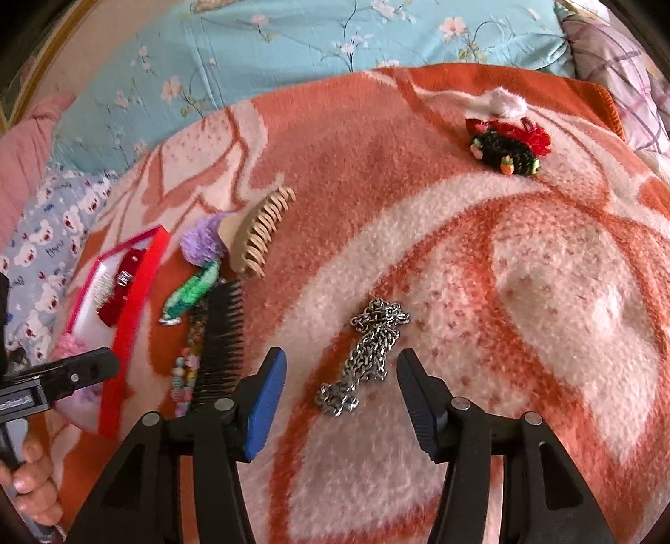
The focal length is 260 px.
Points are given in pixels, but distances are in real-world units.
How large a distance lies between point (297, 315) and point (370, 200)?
0.397ft

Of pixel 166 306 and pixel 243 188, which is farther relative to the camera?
pixel 243 188

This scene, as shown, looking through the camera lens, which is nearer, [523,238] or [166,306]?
[523,238]

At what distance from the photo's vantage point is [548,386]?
88 mm

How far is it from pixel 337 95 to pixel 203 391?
44.7 cm

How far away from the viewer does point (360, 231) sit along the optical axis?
8.22 inches

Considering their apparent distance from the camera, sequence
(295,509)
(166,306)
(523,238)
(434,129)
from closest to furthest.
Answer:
1. (295,509)
2. (523,238)
3. (166,306)
4. (434,129)

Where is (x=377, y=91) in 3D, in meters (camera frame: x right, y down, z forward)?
(0.070, -0.303, 0.359)

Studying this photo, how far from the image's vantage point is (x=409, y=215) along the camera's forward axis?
19.9cm

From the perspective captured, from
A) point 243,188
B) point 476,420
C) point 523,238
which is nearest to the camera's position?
point 476,420

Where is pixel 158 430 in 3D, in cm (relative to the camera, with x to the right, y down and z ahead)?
(-5.5, 4.8, 5.6)

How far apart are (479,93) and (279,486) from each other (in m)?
0.528

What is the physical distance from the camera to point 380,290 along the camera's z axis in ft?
0.560

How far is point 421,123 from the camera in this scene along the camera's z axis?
0.275 m

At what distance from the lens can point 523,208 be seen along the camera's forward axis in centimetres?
16.8

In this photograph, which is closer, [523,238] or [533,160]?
[523,238]

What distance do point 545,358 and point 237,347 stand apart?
0.198 meters

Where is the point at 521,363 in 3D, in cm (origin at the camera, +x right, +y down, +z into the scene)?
(9.6, 4.6, 10.4)

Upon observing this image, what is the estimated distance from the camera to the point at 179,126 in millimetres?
441

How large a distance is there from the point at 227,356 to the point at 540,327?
0.670 feet

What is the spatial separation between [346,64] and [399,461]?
0.553 meters

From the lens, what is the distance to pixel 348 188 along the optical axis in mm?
254

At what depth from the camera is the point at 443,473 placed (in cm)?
8.4
